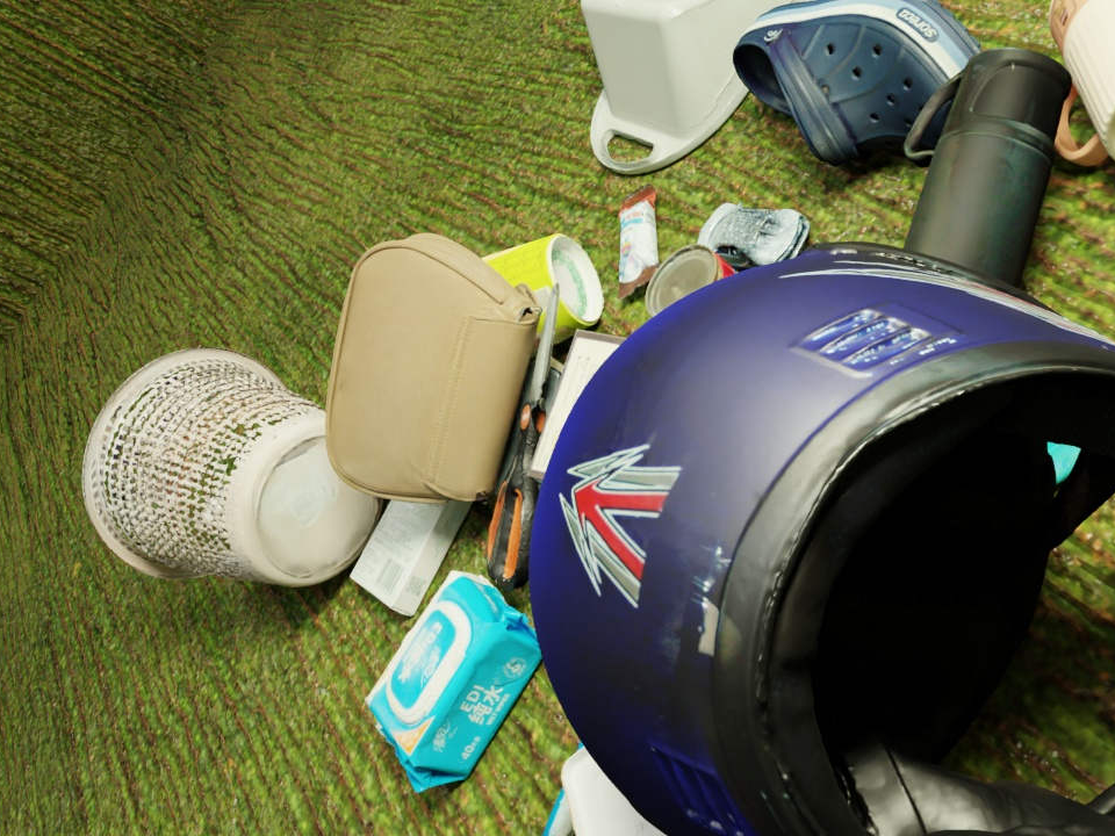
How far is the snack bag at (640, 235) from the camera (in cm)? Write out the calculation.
Endpoints: (639, 189), (637, 288)
Real size ≈ 8.2 cm
Size in pixels = √((639 - 637)² + (288 - 189)²) = 99 px
Focal length ≈ 1070 px
Depth = focal length · real size / size in pixels = 1070 · 8.2 / 99 = 88.6 cm
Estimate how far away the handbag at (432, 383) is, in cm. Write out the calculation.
Endpoints: (431, 233), (431, 501)
Real size ≈ 20.7 cm
Size in pixels = 501 - 233 = 268 px
Depth = focal length · real size / size in pixels = 1070 · 20.7 / 268 = 82.6 cm
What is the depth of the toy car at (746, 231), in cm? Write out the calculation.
Endpoints: (698, 233), (805, 244)
Real size ≈ 7.9 cm
Size in pixels = √((805 - 698)² + (244 - 233)²) = 108 px
Depth = focal length · real size / size in pixels = 1070 · 7.9 / 108 = 78.3 cm
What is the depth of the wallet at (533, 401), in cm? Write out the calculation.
Endpoints: (553, 347), (503, 487)
Real size ≈ 11.7 cm
Size in pixels = √((553 - 503)² + (487 - 347)²) = 149 px
Depth = focal length · real size / size in pixels = 1070 · 11.7 / 149 = 84.0 cm
